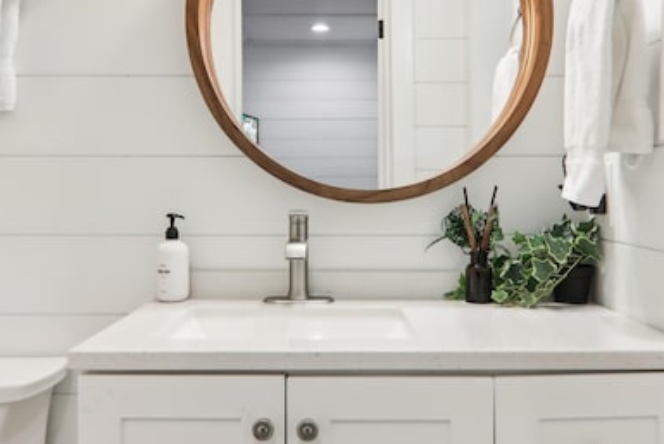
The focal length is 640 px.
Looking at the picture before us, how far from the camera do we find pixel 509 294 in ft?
4.55

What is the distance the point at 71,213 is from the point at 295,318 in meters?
0.60

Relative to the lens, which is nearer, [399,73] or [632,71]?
[632,71]

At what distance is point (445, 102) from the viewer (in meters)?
1.47

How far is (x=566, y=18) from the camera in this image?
1.48 metres

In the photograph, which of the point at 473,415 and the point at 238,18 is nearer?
the point at 473,415

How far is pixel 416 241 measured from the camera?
150cm

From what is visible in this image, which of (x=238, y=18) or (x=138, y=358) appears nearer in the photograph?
(x=138, y=358)

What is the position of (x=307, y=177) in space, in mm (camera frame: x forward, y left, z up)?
(1461, 56, 104)

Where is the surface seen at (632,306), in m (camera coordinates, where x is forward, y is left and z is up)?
(1.26, -0.59, -0.17)

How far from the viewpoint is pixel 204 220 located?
1498 mm

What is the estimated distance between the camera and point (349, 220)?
1501 millimetres

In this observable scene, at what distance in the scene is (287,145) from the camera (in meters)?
1.44

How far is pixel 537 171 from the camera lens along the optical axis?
4.91 feet

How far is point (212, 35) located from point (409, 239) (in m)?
0.66

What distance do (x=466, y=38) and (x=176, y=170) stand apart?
29.3 inches

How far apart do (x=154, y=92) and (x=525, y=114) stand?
2.85 ft

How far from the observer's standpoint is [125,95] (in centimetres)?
149

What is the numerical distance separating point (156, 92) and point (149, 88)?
0.06 ft

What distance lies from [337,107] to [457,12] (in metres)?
0.36

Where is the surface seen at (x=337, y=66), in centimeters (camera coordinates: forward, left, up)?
(143, -1, 35)
